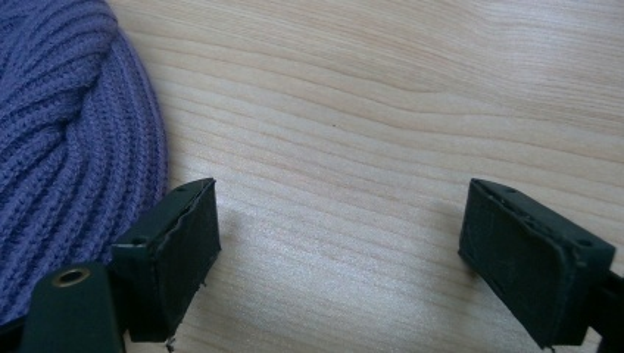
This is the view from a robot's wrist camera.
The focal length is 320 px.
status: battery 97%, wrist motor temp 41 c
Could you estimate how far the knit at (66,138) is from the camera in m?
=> 0.10 m.
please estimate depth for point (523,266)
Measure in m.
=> 0.07 m.
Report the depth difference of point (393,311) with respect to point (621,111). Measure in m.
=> -0.03 m.
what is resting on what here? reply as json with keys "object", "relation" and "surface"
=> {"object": "purple-blue knitted item", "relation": "on", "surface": "light wood-grain surface"}
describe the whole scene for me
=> a close view of a pale wood-grain surface, with a pair of black gripper fingers reaching in from the lower left and lower right. a ribbed, bluish-purple knitted item lies at the left edge, partly out of frame. the space between the fingers is empty.
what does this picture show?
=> it shows a ribbed blue-purple knitted item on a light wooden-looking surface, with two black gripper fingers open in front of the camera.
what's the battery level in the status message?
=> the battery is at 97%.
